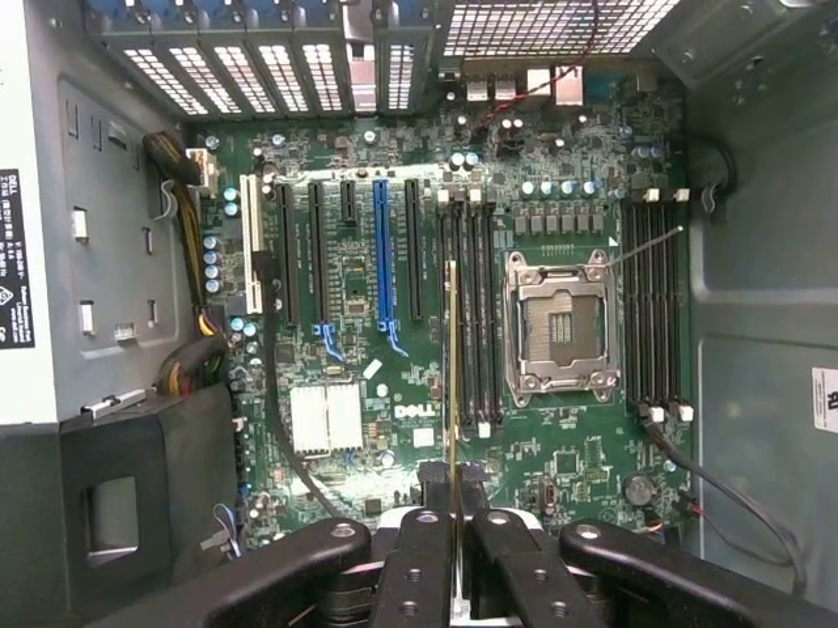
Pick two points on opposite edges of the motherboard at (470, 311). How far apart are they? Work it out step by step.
Physical span ~ 30.5 cm
Endpoints: (225, 323), (686, 301)
Apparent span = sqrt((686 - 225)**2 + (323 - 301)**2) = 462 px
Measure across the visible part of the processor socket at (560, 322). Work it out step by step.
Physical span ~ 8.2 cm
Endpoints: (558, 267), (563, 389)
Apparent span = sqrt((563 - 558)**2 + (389 - 267)**2) = 122 px
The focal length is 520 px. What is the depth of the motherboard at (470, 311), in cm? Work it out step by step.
Depth = focal length * physical span / apparent span = 520 * 30.5 / 462 = 34.3 cm
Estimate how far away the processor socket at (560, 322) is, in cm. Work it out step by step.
Depth = focal length * physical span / apparent span = 520 * 8.2 / 122 = 35.0 cm
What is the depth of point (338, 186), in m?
0.332
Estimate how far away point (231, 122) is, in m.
0.327
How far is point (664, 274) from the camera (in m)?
0.346
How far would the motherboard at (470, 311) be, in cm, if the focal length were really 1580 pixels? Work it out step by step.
Depth = focal length * physical span / apparent span = 1580 * 30.5 / 462 = 104.3 cm
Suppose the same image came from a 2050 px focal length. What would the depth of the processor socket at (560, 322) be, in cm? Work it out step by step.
Depth = focal length * physical span / apparent span = 2050 * 8.2 / 122 = 137.8 cm
